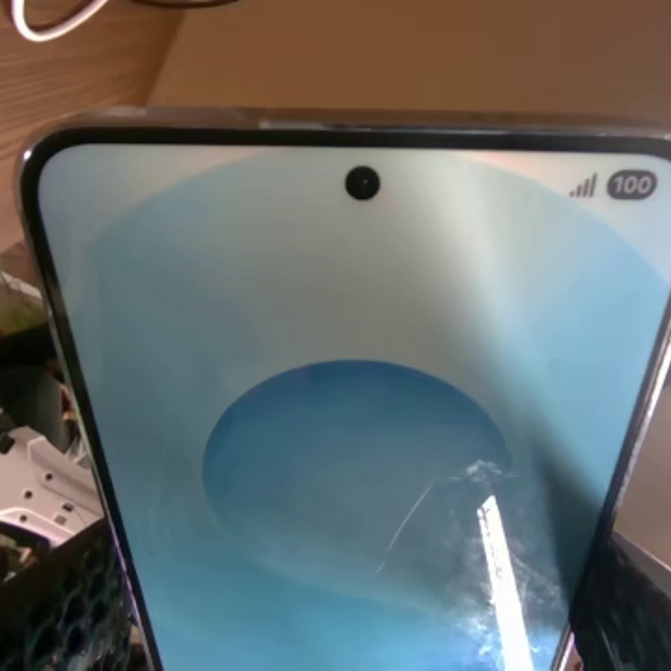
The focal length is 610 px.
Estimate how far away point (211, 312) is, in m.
0.07
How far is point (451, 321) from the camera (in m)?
0.07
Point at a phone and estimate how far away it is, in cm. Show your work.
Pixel: (366, 306)
Endpoints: (75, 393), (651, 404)
Span in pixels = √((651 - 75)² + (404 - 393)²) = 576 px
Physical span ≈ 7.4 cm
Distance = focal length × physical span / span in pixels = 610 × 7.4 / 576 = 7.8 cm
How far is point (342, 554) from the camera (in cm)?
9.1
